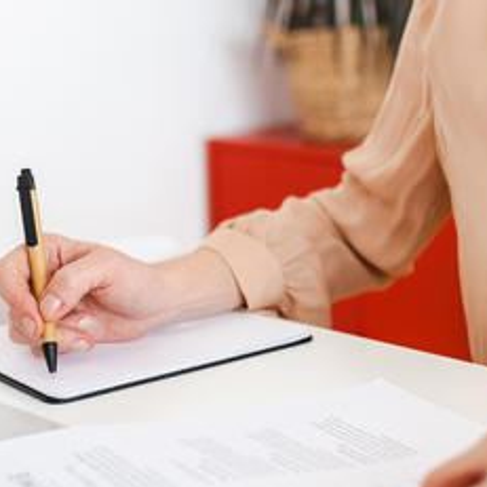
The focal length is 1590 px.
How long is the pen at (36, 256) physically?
Roughly 132 millimeters at its longest.
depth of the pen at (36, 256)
The depth is 1042 millimeters.
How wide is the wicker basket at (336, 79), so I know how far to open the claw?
The wicker basket at (336, 79): about 164 millimeters.
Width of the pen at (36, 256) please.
roughly 11 millimeters
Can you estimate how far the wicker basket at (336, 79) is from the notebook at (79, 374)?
They're about 1260 millimeters apart.
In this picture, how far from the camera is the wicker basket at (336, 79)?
Estimated at 2203 millimeters.
